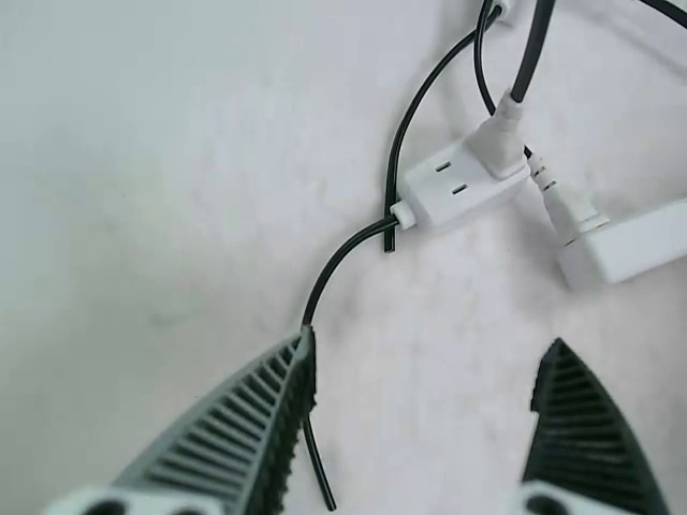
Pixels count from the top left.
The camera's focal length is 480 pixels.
- What's the camera's distance to the long white bar at (633, 241)?
- ~171 millimeters
- How much distance lies between the long white bar at (633, 241) and the white plug at (499, 145), point to point?
- ~58 millimeters
- The white socket at (451, 188) is how far from the spot at (446, 115)?
- ~50 millimeters
- The white socket at (451, 188) vs the spot at (201, 173), which is nearer the lens?
- the white socket at (451, 188)
- Depth check: which is nearer the camera, the spot at (617, 32) or the white plug at (499, 145)?
- the white plug at (499, 145)
- how far away is the spot at (234, 86) from the spot at (617, 32)
- ~185 millimeters
- If I'm looking through this camera, how far away is the spot at (234, 86)?
- ~237 millimeters
- Please tell me the depth of the spot at (86, 67) as seen from the camera.
- ~246 millimeters
